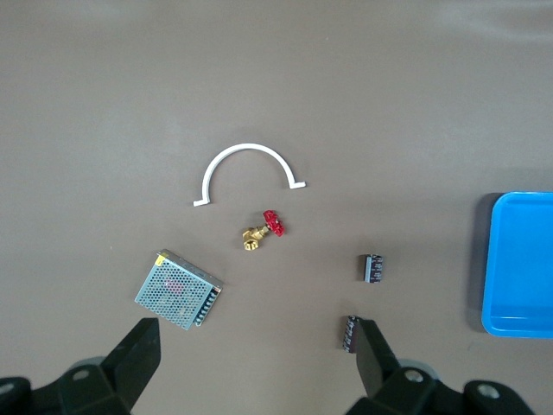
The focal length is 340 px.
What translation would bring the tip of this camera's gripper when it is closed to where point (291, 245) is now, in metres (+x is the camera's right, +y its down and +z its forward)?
(0.033, 0.002, 0.455)

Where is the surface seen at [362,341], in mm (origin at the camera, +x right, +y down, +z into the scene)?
(35, 56, 142)

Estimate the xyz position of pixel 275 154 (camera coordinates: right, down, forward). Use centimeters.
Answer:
(-0.7, -9.9, 58.3)

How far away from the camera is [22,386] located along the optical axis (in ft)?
0.321

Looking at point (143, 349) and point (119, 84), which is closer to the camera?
point (143, 349)

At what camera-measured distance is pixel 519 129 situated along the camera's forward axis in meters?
0.595

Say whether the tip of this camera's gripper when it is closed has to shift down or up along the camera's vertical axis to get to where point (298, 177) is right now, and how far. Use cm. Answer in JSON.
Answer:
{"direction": "up", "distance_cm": 12.3}

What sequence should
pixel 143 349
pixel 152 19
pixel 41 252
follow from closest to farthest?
1. pixel 143 349
2. pixel 152 19
3. pixel 41 252

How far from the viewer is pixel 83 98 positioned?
595 mm

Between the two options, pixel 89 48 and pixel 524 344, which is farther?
pixel 524 344

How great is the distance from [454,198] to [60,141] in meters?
0.723

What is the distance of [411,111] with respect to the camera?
0.593m

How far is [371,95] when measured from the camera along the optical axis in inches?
23.25

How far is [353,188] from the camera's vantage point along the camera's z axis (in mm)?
608

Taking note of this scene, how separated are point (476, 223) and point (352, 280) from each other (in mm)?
251

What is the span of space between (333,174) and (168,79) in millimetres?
339

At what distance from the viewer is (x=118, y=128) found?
60.0 centimetres

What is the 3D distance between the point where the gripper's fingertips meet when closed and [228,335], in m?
0.513

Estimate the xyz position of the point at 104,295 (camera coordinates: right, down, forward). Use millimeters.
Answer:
(-333, 160, 632)

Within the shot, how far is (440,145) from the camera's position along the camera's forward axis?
23.56 inches

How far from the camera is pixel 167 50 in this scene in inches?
23.04

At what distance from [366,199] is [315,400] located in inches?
15.91

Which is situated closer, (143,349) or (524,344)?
(143,349)

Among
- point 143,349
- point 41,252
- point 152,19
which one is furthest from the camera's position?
point 41,252

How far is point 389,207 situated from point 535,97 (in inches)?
12.64

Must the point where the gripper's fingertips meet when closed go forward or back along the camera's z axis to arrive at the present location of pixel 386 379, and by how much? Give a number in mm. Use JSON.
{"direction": "back", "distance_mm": 53}

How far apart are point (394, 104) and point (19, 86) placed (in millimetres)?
669
